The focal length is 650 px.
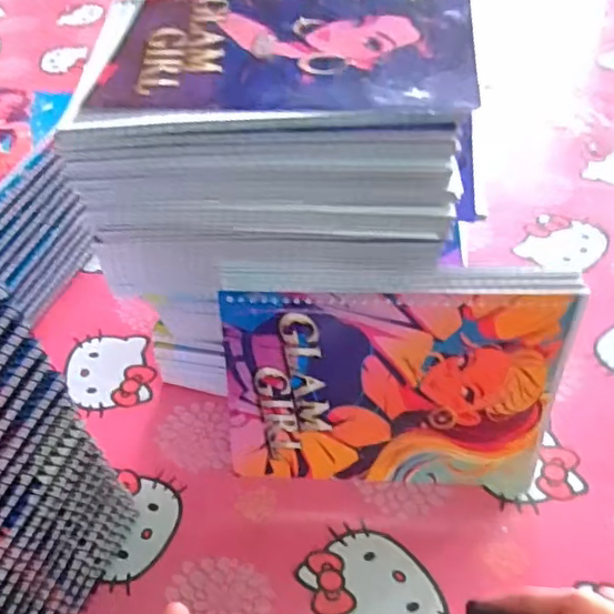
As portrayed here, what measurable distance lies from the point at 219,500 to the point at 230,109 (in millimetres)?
247

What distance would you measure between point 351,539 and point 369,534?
1.2cm

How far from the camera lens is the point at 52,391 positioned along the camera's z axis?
1.061ft

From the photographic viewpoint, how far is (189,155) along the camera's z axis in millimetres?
343

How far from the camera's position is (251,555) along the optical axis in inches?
15.66

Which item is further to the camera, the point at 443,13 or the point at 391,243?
the point at 443,13

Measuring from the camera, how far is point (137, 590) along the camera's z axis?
381 millimetres

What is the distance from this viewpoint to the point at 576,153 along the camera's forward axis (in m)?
0.736

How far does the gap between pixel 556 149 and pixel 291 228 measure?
478mm

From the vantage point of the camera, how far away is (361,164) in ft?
1.119

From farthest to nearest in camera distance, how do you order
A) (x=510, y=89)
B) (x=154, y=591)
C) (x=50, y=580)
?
(x=510, y=89)
(x=154, y=591)
(x=50, y=580)

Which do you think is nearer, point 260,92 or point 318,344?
point 260,92

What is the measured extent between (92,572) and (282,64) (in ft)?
1.023

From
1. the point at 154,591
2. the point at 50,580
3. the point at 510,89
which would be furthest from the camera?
the point at 510,89

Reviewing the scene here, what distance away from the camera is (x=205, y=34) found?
393 mm

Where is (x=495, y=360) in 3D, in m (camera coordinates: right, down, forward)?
(0.110, 0.033, 0.390)

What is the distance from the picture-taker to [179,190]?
357mm

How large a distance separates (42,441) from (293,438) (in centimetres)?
16.7

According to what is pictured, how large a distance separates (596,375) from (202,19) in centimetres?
37.1

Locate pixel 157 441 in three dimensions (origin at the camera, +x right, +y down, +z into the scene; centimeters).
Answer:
(-11.0, 9.9, 46.1)

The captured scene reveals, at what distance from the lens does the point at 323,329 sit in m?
0.384

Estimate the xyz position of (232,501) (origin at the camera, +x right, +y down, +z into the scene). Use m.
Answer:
(-0.051, 0.133, 0.428)

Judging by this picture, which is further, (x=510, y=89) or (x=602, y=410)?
(x=510, y=89)
